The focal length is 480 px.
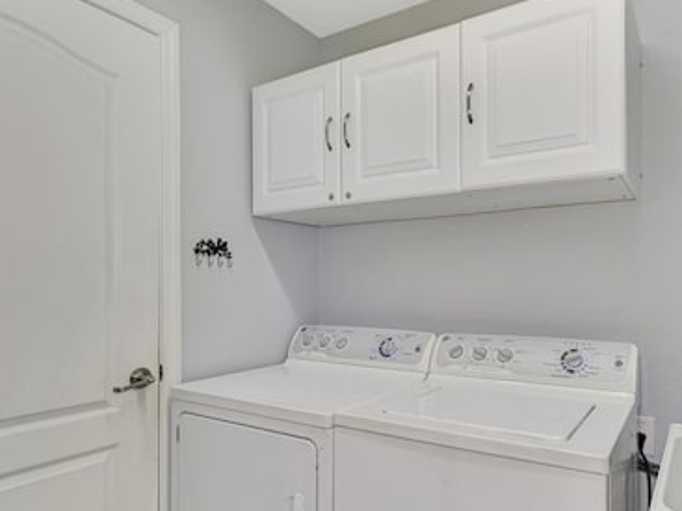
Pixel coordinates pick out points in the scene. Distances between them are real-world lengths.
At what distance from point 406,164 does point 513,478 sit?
3.67 ft

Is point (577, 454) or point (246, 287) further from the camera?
point (246, 287)

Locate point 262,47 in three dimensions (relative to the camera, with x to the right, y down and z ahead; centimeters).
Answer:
(-33, -95, 236)

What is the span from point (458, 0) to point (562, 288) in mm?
1351

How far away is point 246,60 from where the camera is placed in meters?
2.28

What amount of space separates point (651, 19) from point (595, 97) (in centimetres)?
61

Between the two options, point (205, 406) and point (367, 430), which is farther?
point (205, 406)

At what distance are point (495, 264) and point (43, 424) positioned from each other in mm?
1646

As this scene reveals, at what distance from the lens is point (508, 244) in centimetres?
193

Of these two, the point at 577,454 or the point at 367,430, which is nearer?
the point at 577,454

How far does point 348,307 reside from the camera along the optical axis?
2.44 m

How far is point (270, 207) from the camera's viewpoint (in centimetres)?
219

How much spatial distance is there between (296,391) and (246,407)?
0.64ft

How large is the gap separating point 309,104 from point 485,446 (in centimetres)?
151

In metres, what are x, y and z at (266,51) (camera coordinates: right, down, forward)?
(-0.32, -0.94, 2.38)

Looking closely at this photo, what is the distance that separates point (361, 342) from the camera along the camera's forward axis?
2.16 m

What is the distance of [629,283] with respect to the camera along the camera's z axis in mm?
1627

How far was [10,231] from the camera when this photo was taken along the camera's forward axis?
1552mm

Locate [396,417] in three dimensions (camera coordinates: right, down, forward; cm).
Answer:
(17, 46, 134)

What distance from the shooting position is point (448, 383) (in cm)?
176

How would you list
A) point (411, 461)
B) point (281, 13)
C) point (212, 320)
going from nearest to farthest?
point (411, 461), point (212, 320), point (281, 13)

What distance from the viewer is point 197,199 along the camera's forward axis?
80.9 inches

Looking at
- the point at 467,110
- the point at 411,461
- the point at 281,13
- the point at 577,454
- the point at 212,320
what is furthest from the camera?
the point at 281,13
